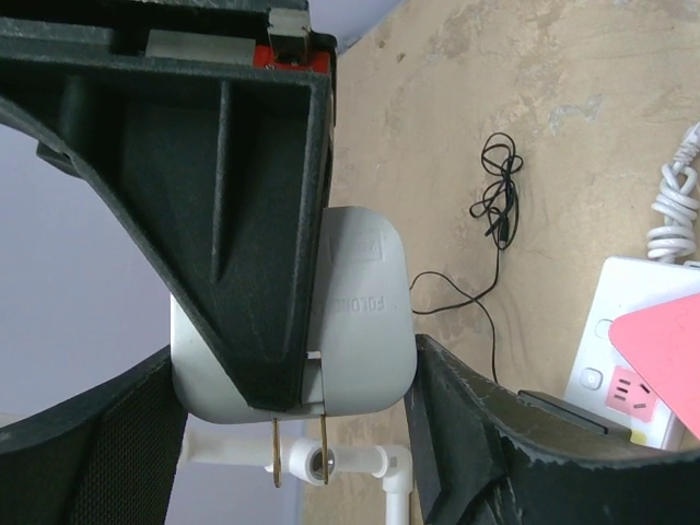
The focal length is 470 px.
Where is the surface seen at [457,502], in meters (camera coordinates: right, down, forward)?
(0.021, 0.048, 0.093)

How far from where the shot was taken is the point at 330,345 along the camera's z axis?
0.120 meters

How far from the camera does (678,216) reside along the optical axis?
1.214 feet

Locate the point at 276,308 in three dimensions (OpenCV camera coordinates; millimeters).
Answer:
(-18, 11, 112)

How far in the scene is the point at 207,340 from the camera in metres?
0.111

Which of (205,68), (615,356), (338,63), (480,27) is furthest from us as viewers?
(338,63)

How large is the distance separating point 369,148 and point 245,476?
0.530 meters

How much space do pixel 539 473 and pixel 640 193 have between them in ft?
1.425

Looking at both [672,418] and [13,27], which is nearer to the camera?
[13,27]

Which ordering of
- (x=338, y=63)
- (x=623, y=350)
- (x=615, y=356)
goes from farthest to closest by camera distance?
(x=338, y=63) → (x=615, y=356) → (x=623, y=350)

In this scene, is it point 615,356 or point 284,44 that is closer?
point 284,44

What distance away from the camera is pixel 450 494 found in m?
0.100

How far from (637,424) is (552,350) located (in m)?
0.103

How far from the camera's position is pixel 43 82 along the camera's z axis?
4.44 inches

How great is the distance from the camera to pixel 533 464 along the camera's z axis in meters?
0.067

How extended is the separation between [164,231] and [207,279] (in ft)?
0.053

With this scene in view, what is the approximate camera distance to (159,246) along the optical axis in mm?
112

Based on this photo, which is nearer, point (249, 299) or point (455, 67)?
point (249, 299)

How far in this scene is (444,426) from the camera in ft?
0.346

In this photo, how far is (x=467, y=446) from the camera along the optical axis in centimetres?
9.0

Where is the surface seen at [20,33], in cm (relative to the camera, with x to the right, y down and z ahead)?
(-7.7, -5.4, 10.6)

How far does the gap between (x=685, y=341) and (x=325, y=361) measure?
304 mm

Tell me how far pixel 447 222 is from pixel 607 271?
21.9 cm
